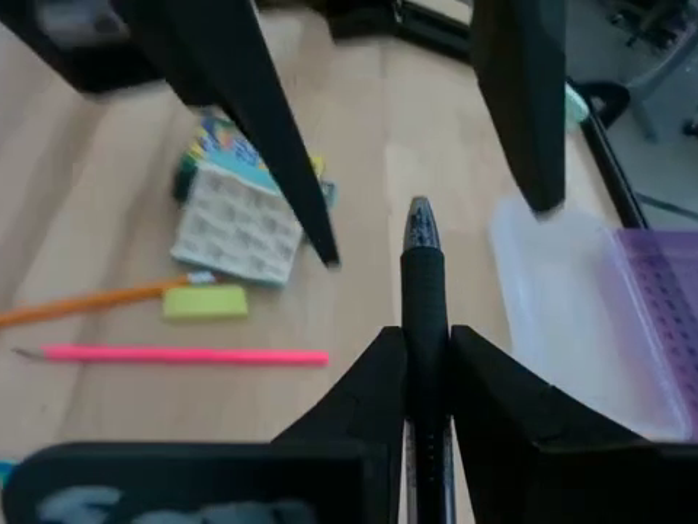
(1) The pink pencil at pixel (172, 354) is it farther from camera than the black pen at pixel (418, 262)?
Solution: Yes.
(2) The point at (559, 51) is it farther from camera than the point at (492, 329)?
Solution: No.
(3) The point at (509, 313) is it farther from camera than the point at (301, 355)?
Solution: Yes.
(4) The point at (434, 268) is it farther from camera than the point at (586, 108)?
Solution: No.
